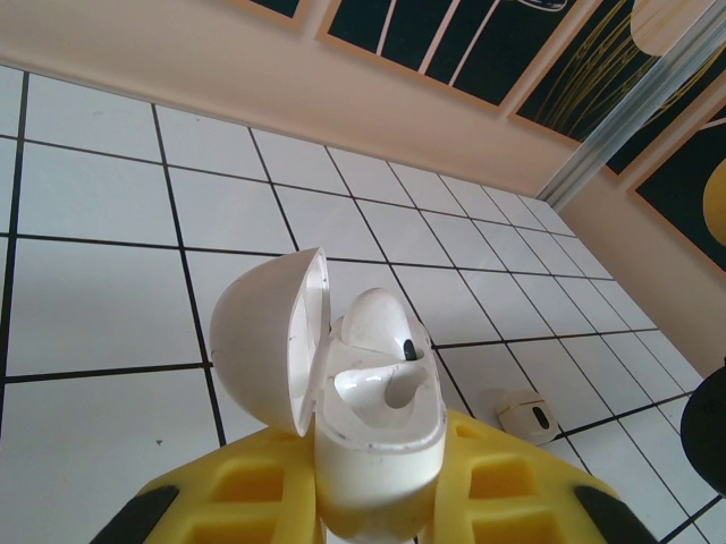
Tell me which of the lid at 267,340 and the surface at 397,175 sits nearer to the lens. the lid at 267,340
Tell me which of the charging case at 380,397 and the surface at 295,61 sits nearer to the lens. the charging case at 380,397
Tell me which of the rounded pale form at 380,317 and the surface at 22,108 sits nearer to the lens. the rounded pale form at 380,317
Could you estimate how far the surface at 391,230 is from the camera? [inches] 19.5 in
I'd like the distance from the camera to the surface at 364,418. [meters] 0.069 m
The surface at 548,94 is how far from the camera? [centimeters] 70.1 cm
